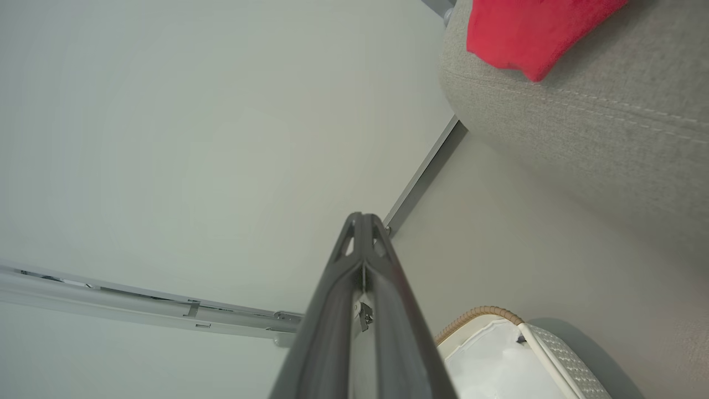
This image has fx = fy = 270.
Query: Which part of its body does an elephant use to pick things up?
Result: Its trunk
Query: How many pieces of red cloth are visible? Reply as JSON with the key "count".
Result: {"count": 1}
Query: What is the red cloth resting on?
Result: The red cloth is on a piece of furniture covered in gray fabric.
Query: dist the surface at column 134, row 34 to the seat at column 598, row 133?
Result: About 662 millimeters
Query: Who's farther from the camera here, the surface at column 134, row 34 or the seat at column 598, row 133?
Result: The surface at column 134, row 34
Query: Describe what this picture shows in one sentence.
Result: A gray gripper points into a room with pale walls, where a red cloth lies on gray upholstered furniture and a white container with a tan rim sits below.
